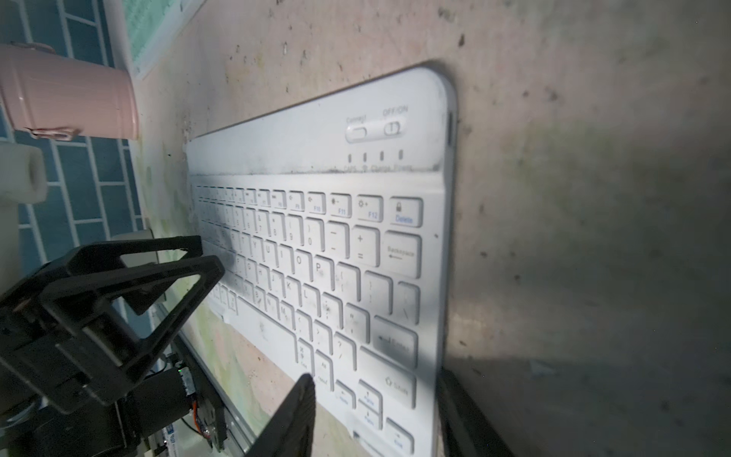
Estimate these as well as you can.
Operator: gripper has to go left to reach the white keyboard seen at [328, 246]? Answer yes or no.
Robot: Yes
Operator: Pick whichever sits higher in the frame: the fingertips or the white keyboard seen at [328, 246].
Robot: The white keyboard seen at [328, 246]
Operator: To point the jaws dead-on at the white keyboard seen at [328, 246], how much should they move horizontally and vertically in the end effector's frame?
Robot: 2 cm to the left, then 3 cm up
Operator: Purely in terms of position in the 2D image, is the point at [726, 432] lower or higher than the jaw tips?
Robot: Lower
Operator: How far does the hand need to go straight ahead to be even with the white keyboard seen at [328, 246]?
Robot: 4 cm
